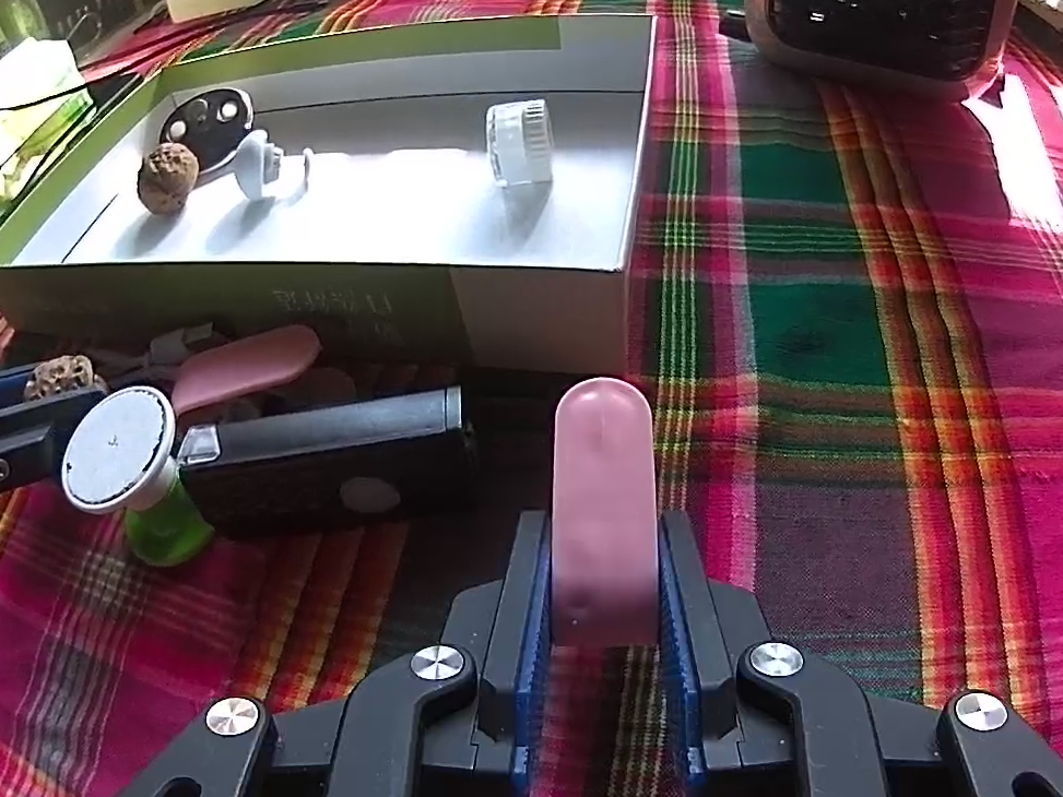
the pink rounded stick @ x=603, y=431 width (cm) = 1.8
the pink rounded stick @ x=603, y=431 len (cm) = 4.7
